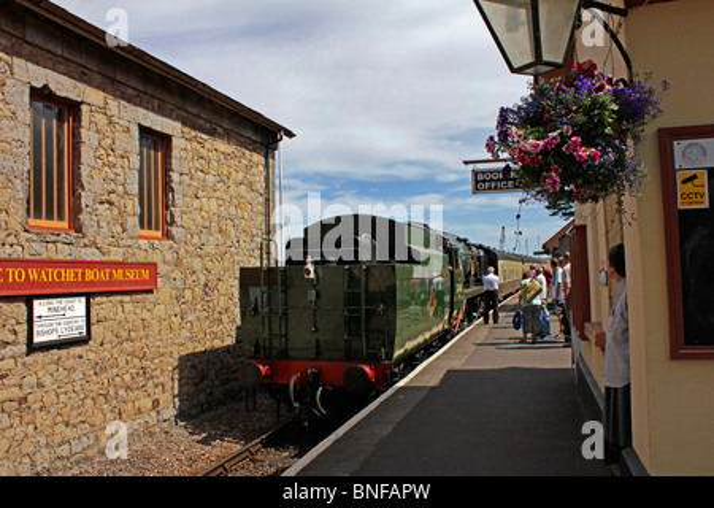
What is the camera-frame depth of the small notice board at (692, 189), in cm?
347.9
